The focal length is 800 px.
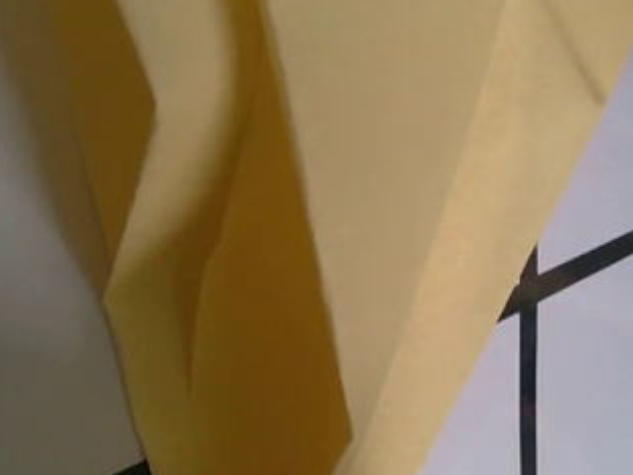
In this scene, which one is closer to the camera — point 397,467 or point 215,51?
point 215,51

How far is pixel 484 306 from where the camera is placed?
100 mm

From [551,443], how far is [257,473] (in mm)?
57

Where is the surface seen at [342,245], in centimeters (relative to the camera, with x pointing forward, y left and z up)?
(8.0, -0.3, -0.1)

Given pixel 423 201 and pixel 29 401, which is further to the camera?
pixel 423 201

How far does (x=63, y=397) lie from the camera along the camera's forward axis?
66mm

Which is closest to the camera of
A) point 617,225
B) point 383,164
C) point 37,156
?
point 37,156

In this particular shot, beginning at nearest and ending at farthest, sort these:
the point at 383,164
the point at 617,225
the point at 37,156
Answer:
the point at 37,156
the point at 383,164
the point at 617,225

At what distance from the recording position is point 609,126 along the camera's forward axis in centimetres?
11.3

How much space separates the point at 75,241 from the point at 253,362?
0.021 metres

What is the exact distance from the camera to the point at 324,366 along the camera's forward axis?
7.9cm

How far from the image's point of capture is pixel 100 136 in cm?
6.4

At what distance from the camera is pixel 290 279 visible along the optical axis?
7.6cm

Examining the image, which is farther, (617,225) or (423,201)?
(617,225)

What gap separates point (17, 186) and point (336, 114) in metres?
0.030

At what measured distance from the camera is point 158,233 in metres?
0.068

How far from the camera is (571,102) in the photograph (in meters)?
0.104

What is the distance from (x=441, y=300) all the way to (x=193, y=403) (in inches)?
1.36

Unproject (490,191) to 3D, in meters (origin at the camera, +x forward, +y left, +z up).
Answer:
(0.097, -0.021, 0.006)

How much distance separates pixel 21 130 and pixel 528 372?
0.077 m

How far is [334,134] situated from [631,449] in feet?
0.303

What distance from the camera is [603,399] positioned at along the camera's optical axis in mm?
126

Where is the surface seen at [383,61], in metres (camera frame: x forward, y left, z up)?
(0.080, -0.007, 0.017)
